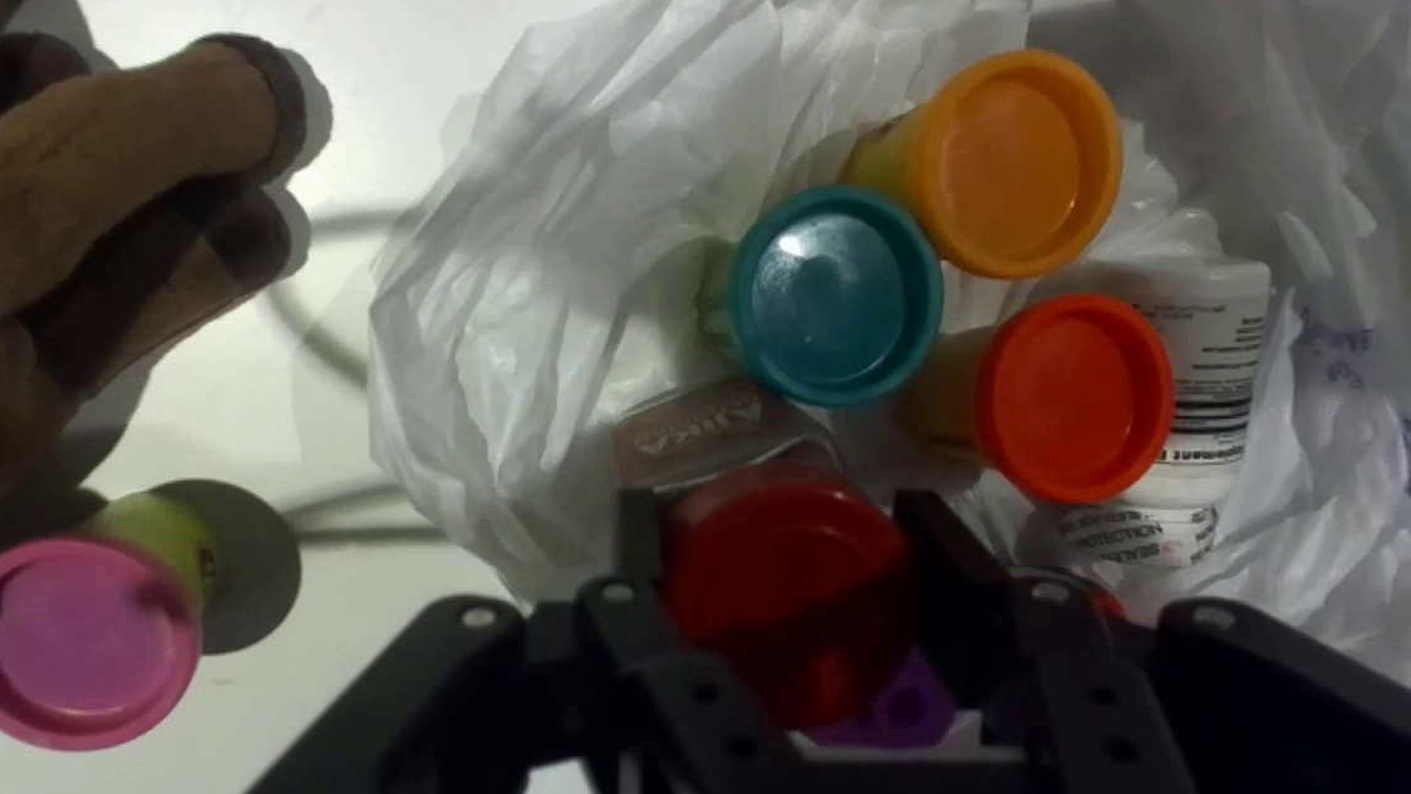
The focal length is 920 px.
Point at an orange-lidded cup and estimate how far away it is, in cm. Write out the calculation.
Position in the image: (1014, 163)
Edges: (932, 246), (1075, 64)
Apparent size = √((1075 − 932)² + (246 − 64)²) = 231 px
Physical size ≈ 5.0 cm
Depth = focal length × physical size / apparent size = 920 × 5.0 / 231 = 19.9 cm
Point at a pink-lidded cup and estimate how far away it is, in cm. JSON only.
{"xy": [80, 642], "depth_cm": 20.9}
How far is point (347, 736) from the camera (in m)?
0.10
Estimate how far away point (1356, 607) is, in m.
0.27
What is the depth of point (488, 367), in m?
0.21
